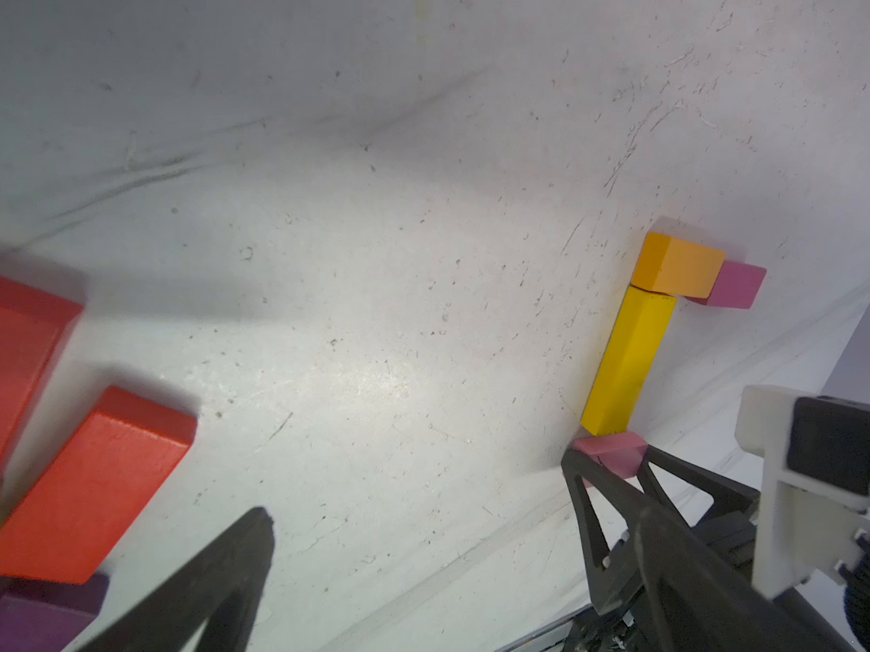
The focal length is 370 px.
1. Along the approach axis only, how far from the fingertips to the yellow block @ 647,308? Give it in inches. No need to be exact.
The yellow block @ 647,308: 5 in.
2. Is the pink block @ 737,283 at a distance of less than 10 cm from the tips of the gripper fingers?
No.
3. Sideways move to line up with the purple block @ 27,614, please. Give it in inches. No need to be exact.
Probably 6 in left.
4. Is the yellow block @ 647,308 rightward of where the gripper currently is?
Yes.
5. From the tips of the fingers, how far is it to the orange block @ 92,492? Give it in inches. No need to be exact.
5 in.
